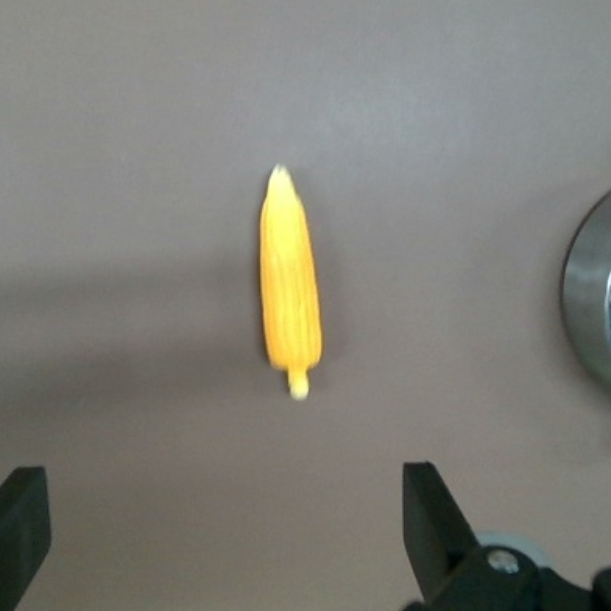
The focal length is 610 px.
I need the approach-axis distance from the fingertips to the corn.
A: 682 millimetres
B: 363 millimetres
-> B: 363 millimetres
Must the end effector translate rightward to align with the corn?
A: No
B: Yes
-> B: Yes
